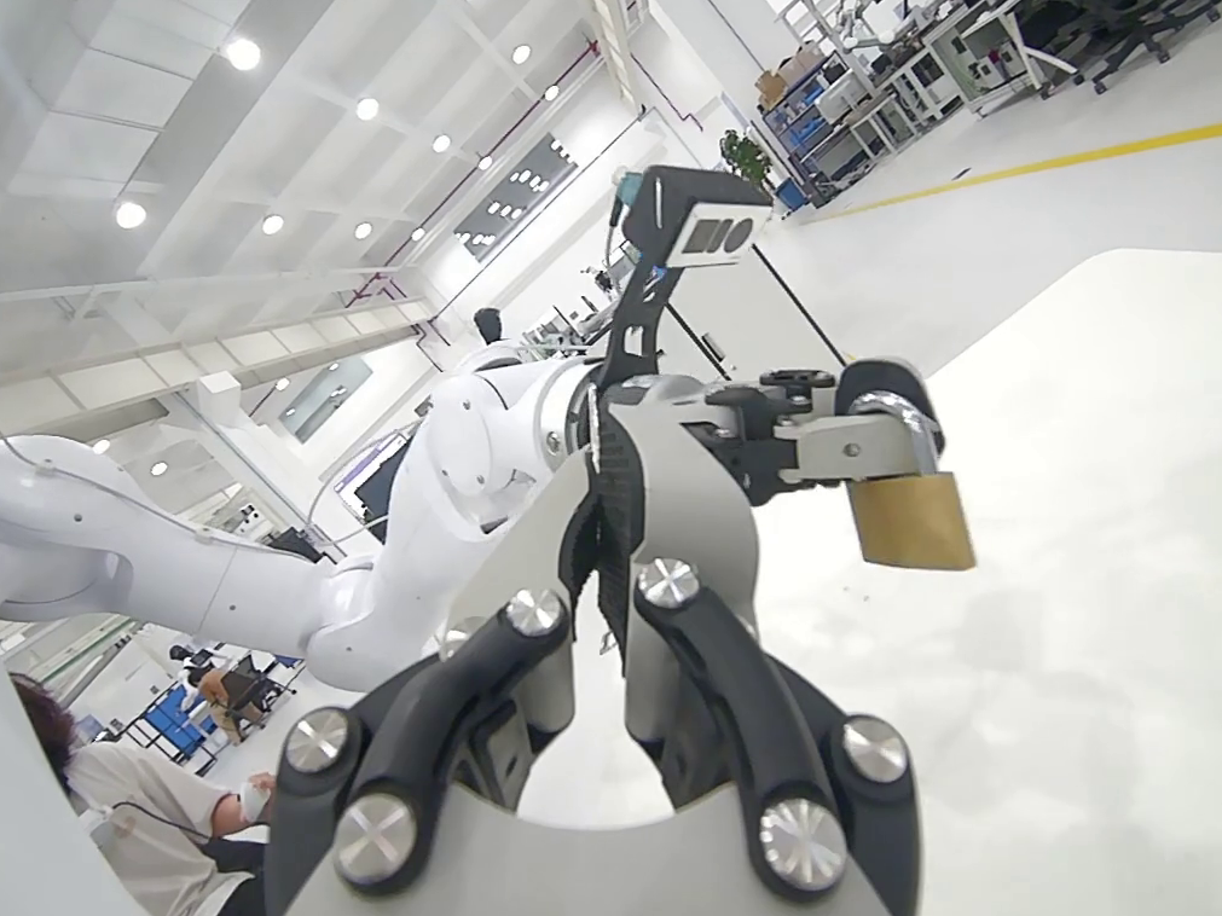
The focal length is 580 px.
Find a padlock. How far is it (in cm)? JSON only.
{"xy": [911, 522], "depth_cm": 20.3}
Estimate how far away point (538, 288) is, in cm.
600.5
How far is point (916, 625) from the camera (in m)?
0.349
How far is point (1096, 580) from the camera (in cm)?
28.2
